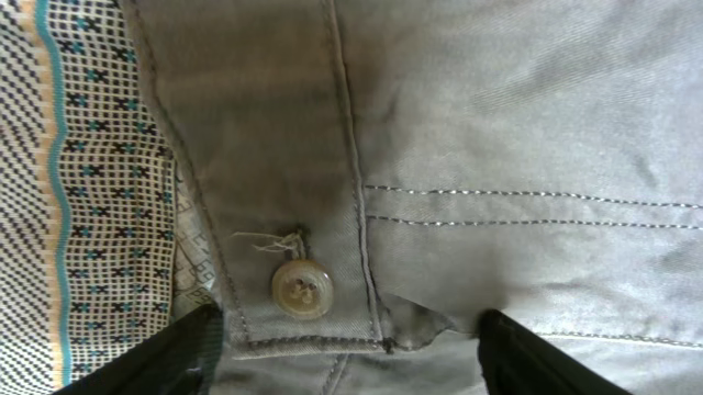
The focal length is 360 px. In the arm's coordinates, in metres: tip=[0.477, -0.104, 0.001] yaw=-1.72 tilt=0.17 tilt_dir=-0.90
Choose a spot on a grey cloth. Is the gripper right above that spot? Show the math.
Grey cloth: at (462, 133)
Where the gripper would land: (349, 323)
Offset right in the image: about 0.029 m
Offset up in the image: about 0.050 m
Image right, in the arm's axes = (cos(yaw), sin(yaw)) = (cos(-1.72), sin(-1.72)) = (-0.149, -0.989)
Image up, in the arm's axes = (-sin(yaw), cos(yaw)) = (0.989, -0.149)
Move = offset right * image right + offset up * image up = 0.029 * (-0.149, -0.989) + 0.050 * (0.989, -0.149) = (0.045, -0.036) m
Goal = tip + move = (0.477, -0.104) + (0.045, -0.036) = (0.522, -0.140) m
Length of the move = sqrt(0.045^2 + (-0.036)^2) = 0.058 m
Lined up (within 0.02 m)? 0.058 >= 0.02, so no
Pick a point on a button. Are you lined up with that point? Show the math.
Button: at (303, 291)
Where the gripper would land: (349, 323)
Offset right in the image: about -0.012 m
Offset up in the image: about 0.011 m
Image right, in the arm's axes = (cos(yaw), sin(yaw)) = (cos(-1.72), sin(-1.72)) = (-0.149, -0.989)
Image up, in the arm's axes = (-sin(yaw), cos(yaw)) = (0.989, -0.149)
Move = offset right * image right + offset up * image up = -0.012 * (-0.149, -0.989) + 0.011 * (0.989, -0.149) = (0.013, 0.010) m
Goal = tip + move = (0.477, -0.104) + (0.013, 0.010) = (0.490, -0.094) m
Length of the move = sqrt(0.013^2 + 0.010^2) = 0.016 m
Lined up (within 0.02 m)? 0.016 < 0.02, so yes
